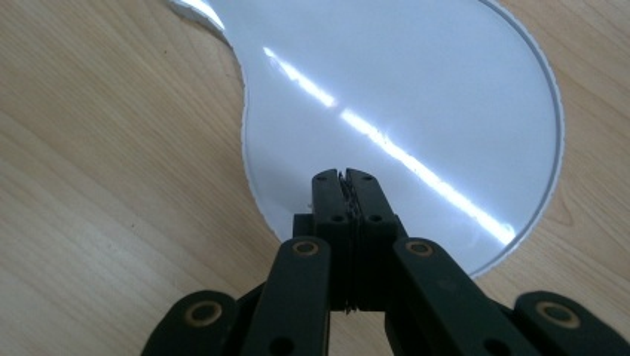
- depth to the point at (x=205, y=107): 18.3 cm
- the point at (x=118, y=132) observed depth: 18.4 cm
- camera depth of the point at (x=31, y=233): 18.7 cm
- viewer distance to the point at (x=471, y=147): 17.1 cm
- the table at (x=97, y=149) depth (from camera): 18.5 cm
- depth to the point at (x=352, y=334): 18.7 cm
